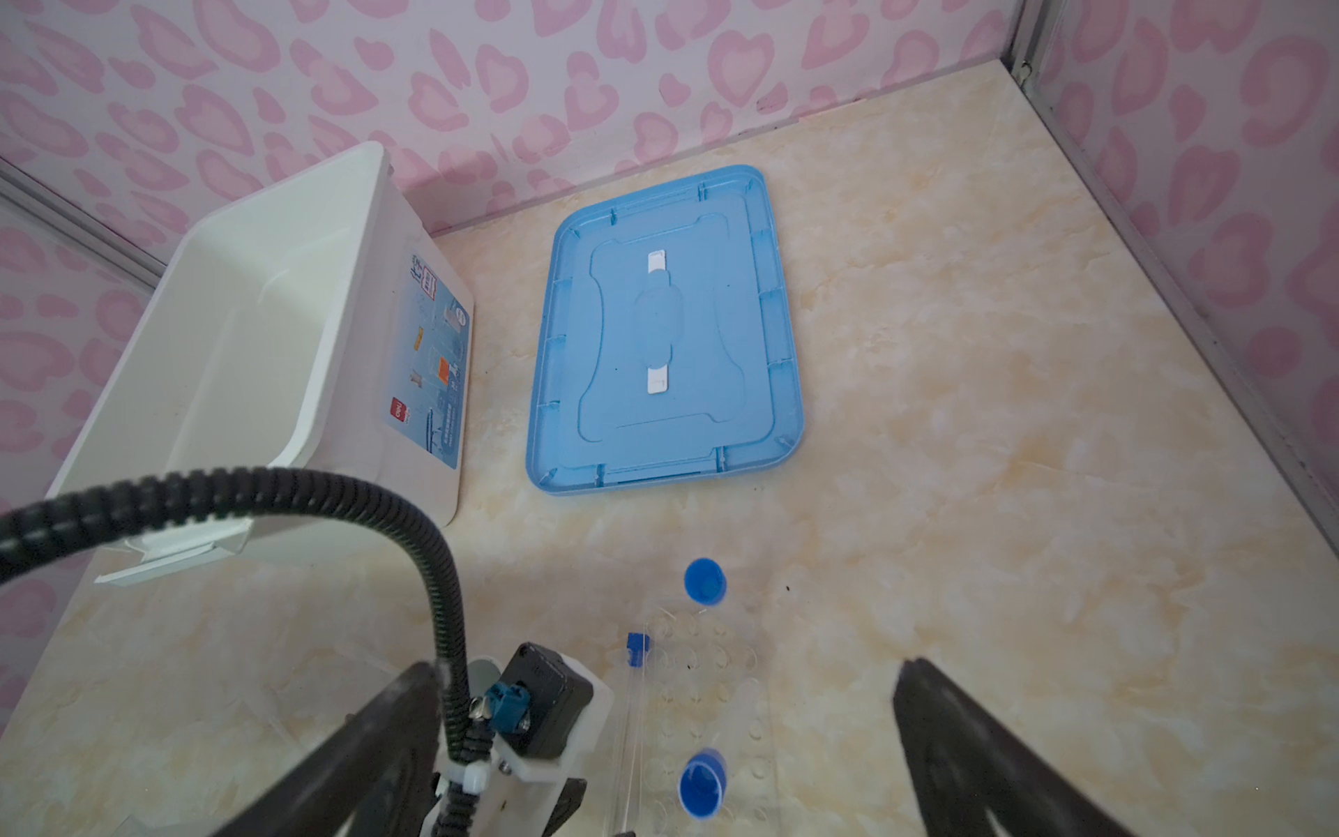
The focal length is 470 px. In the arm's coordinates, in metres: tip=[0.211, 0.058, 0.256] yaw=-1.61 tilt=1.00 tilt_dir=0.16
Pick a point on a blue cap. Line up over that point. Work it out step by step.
Blue cap: pixel (704, 577)
Spot straight below the gripper: (776, 694)
Offset right in the image ≈ -0.010 m
Offset up in the image ≈ 0.039 m
Image right, in the arm's axes = (cos(yaw), sin(yaw)) = (cos(-1.61), sin(-1.61)) = (-0.039, -0.999)
Image up, in the arm's axes = (-sin(yaw), cos(yaw)) = (0.999, -0.039)
Move = offset right · image right + offset up · image up = -0.010 · (-0.039, -0.999) + 0.039 · (0.999, -0.039) = (0.039, 0.008) m
Goal = tip + move = (0.211, 0.058) + (0.039, 0.008) = (0.250, 0.066) m
Distance to move = √(0.039² + 0.008²) = 0.040 m
Lined up already (within 0.02 m)? 0.040 ≥ 0.02, so no
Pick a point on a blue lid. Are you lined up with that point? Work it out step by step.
Blue lid: pixel (667, 373)
Spot straight below the gripper: (776, 694)
Offset right in the image ≈ -0.069 m
Offset up in the image ≈ 0.242 m
Image right, in the arm's axes = (cos(yaw), sin(yaw)) = (cos(-1.61), sin(-1.61)) = (-0.039, -0.999)
Image up, in the arm's axes = (-sin(yaw), cos(yaw)) = (0.999, -0.039)
Move = offset right · image right + offset up · image up = -0.069 · (-0.039, -0.999) + 0.242 · (0.999, -0.039) = (0.244, 0.059) m
Goal = tip + move = (0.211, 0.058) + (0.244, 0.059) = (0.455, 0.117) m
Distance to move = √(0.244² + 0.059²) = 0.251 m
Lined up (within 0.02 m)? 0.251 ≥ 0.02, so no
